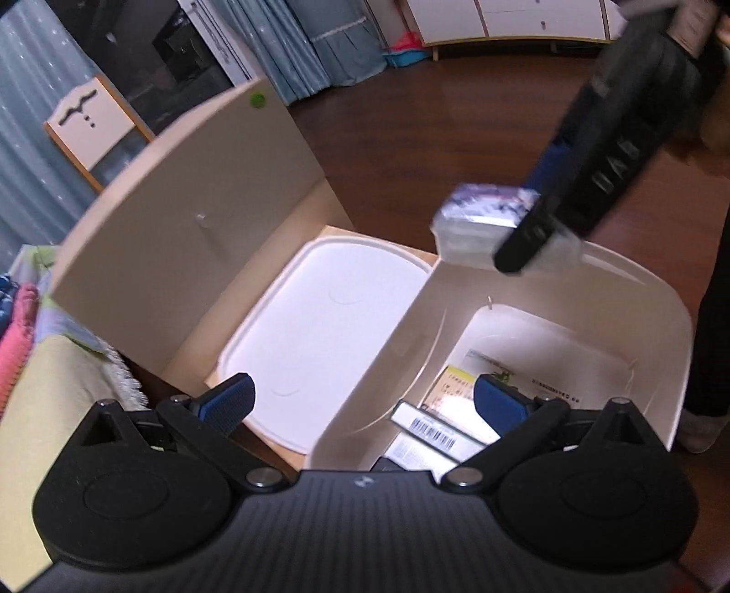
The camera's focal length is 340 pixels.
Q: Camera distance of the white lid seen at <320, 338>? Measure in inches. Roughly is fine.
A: approx. 17 inches
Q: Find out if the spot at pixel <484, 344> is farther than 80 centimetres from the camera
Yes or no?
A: no
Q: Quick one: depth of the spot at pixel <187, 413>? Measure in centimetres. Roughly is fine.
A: approx. 8 centimetres
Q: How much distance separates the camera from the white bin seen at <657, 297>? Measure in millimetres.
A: approx. 220 millimetres
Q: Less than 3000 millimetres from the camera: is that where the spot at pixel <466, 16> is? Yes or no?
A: yes
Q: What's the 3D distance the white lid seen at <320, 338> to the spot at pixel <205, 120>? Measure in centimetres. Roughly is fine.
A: approx. 32 centimetres
